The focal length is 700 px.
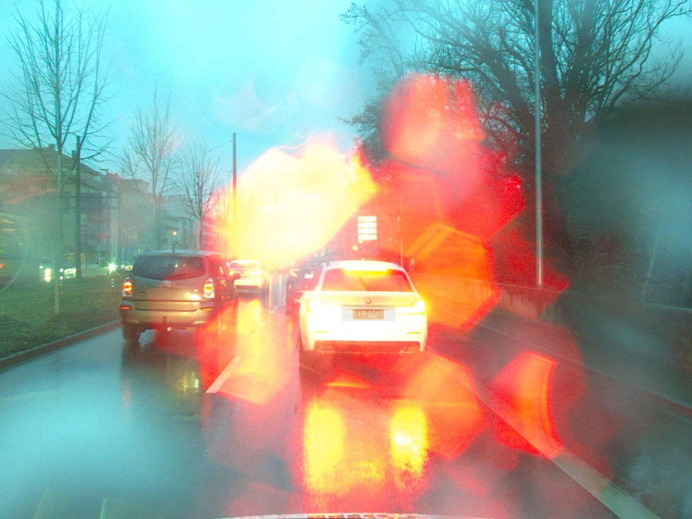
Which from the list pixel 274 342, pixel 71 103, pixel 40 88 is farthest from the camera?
pixel 71 103

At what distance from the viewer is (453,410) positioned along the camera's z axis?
29.8 ft

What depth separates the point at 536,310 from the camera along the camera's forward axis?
15.4 metres

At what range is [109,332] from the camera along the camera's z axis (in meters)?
11.3

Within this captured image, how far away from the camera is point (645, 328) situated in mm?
10400

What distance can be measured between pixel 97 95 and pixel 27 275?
53.1ft

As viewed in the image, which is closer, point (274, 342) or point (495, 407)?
point (495, 407)

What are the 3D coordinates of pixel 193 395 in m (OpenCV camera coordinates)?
(-2.50, 2.13, 11.41)

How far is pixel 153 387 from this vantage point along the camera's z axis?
11.4 metres

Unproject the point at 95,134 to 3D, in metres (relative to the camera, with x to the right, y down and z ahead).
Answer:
(-5.60, -2.67, 15.45)

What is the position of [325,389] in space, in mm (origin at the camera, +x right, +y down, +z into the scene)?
(-271, 1618, 9147)

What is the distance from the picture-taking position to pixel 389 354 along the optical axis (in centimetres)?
927

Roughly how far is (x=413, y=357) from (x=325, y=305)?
4.32ft

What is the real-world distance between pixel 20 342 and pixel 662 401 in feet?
31.1

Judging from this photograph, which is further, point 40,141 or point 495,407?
point 40,141

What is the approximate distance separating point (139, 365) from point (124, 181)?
1510 cm

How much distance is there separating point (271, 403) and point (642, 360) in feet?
18.9

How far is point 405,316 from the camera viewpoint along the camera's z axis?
30.5ft

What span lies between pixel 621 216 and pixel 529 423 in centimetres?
615

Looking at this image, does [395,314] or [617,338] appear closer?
[395,314]

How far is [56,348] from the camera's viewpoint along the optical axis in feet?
36.2

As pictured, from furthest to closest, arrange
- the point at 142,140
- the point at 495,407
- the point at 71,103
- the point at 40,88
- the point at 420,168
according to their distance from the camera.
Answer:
the point at 420,168 > the point at 142,140 > the point at 71,103 > the point at 40,88 > the point at 495,407

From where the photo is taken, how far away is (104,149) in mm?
15637
